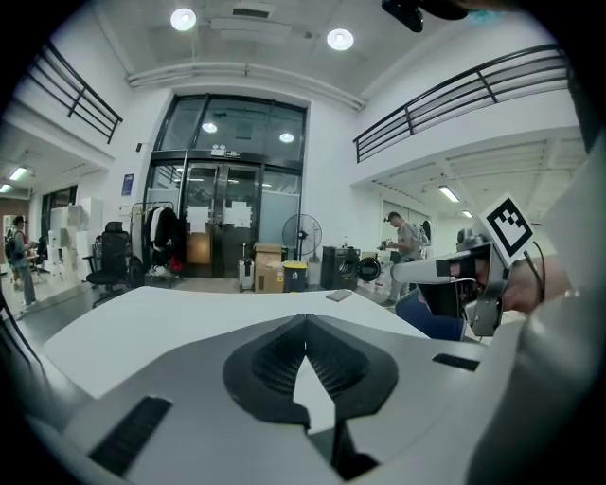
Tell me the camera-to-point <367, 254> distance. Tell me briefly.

Its depth is about 3.62m.

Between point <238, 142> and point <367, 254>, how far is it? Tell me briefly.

Straight line: 4.29m.

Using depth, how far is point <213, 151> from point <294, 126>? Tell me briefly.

Looks like 2.17m.

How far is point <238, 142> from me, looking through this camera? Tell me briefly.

2.78m.

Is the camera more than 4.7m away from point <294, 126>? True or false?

False

